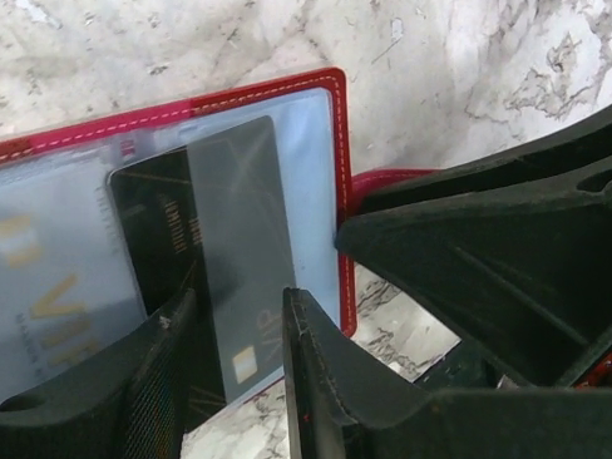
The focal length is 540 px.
Quick one: depth of the spot at pixel (344, 384)?
Answer:
about 3.2 inches
How much distance separates the camera from the spot at pixel (248, 178)?
Answer:
about 6.3 inches
I'm trying to tell which is farther from the camera, the spot at pixel (230, 55) or the spot at pixel (85, 72).
Answer:
the spot at pixel (230, 55)
distance camera the spot at pixel (400, 138)
Answer:
about 8.5 inches
Are the camera and the black credit card seen at (221, 218) separated by more than 15 inches? (Y/N)
Answer:
N
Which one is less deep in the scene, the spot at pixel (208, 119) or the spot at pixel (275, 403)?
Answer:
the spot at pixel (208, 119)
